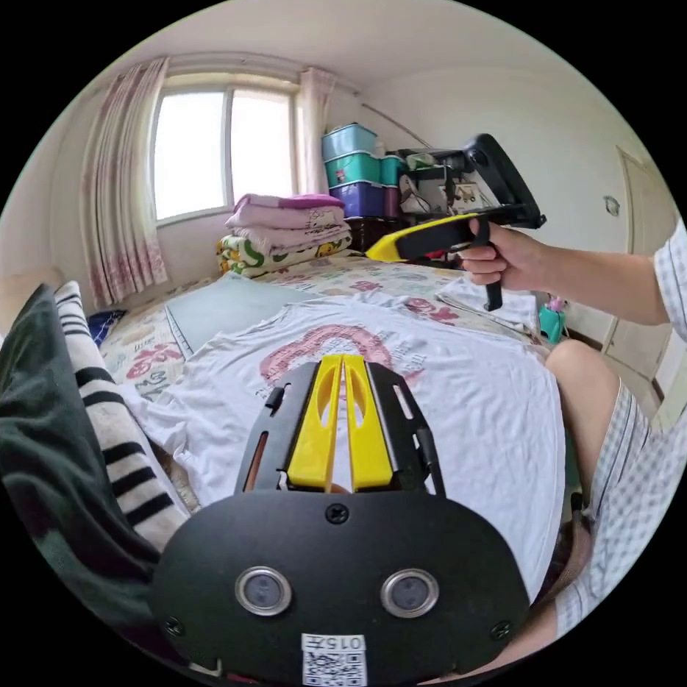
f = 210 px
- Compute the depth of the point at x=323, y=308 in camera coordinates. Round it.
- 3 feet
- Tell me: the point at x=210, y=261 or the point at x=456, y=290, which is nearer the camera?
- the point at x=456, y=290
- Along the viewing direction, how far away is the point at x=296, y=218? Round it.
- 6 feet
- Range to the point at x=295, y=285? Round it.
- 5 feet
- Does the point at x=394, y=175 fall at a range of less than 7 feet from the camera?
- no
